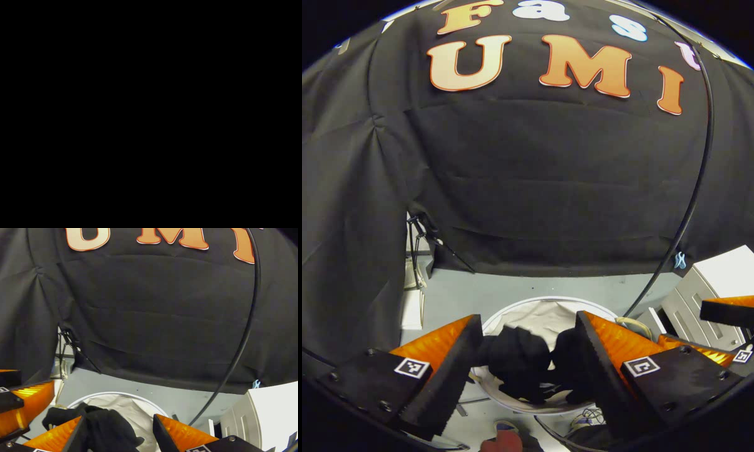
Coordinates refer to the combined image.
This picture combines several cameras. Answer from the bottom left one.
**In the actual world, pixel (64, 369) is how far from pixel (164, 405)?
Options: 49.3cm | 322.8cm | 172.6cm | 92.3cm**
92.3cm

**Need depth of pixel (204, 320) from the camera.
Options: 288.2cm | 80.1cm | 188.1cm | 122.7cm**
80.1cm

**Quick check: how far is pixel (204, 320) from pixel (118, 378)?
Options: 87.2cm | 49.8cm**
87.2cm

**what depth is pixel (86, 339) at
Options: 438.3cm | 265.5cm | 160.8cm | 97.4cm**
97.4cm

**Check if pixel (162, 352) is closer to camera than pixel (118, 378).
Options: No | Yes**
Yes

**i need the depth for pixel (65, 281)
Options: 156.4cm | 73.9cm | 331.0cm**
73.9cm

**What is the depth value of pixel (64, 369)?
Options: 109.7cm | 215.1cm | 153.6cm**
109.7cm

